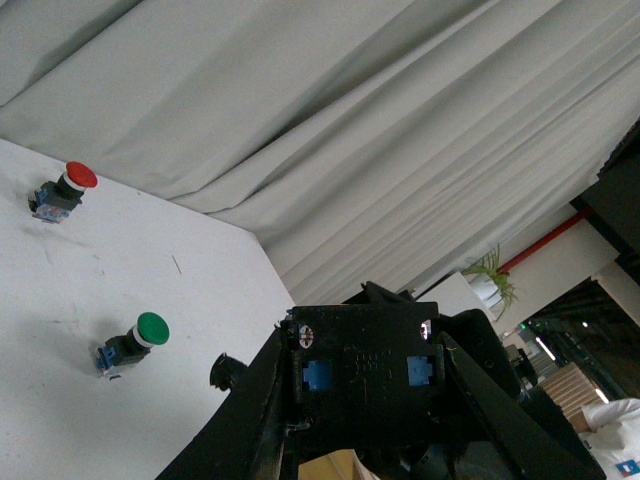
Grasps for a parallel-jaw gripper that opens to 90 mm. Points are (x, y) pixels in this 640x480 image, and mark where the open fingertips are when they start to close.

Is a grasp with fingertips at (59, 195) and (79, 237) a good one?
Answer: No

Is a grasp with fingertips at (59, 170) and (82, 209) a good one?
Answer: Yes

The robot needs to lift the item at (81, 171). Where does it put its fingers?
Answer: [[48, 168], [84, 208]]

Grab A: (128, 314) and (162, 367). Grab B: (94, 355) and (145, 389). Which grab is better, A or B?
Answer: A

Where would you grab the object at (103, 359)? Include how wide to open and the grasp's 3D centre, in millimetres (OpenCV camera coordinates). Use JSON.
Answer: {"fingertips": [[118, 320], [155, 363]], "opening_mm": 58, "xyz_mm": [-187, 98, 405]}

